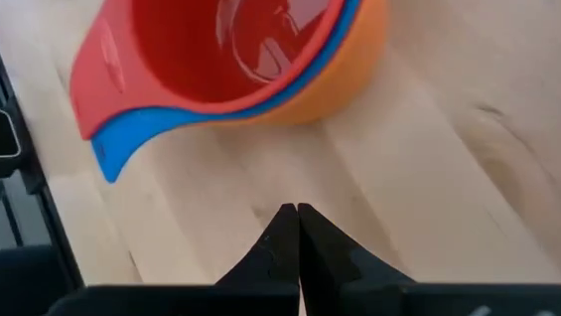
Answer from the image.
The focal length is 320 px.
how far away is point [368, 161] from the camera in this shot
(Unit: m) ~0.134 m
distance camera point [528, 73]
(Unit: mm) ~111 mm
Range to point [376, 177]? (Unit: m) ~0.133 m
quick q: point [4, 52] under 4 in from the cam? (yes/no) no
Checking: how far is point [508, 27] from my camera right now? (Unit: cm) ~11.3 cm
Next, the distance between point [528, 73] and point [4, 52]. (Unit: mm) ~354 mm
